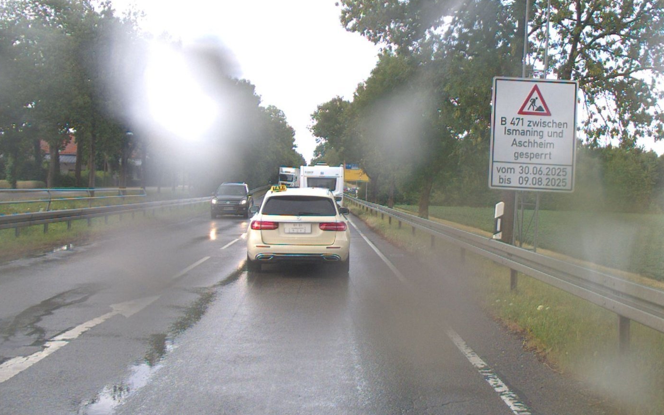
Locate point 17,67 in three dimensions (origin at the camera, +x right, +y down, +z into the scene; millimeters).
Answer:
(-20259, -8629, 49993)

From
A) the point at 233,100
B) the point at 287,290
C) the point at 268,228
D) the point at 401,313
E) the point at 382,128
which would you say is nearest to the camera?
the point at 401,313

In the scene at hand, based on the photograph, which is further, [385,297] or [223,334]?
[385,297]

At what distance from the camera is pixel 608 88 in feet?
64.8

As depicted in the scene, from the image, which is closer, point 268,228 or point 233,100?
point 268,228

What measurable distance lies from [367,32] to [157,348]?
65.6ft

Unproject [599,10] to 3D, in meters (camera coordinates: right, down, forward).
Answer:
(7.30, -5.12, 20.72)

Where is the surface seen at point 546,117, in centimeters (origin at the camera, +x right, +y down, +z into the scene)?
(501, -200, 1781)

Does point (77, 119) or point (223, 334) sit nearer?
point (223, 334)

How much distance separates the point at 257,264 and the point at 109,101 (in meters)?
39.0

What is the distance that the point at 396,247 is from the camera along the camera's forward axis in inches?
778

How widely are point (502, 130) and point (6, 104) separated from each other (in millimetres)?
44096

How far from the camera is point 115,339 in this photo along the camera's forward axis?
25.3 ft

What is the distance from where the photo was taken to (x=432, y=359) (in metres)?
7.02

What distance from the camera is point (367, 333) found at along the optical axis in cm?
823

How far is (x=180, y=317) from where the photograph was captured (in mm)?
8968

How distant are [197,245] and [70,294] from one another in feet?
29.1

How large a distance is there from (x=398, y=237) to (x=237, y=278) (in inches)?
378

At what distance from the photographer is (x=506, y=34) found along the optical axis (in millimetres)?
23052

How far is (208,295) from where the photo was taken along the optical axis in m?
10.9

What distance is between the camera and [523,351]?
7214mm

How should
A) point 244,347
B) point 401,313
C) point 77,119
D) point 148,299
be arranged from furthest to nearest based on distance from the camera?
point 77,119, point 148,299, point 401,313, point 244,347

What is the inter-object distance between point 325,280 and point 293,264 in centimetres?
60
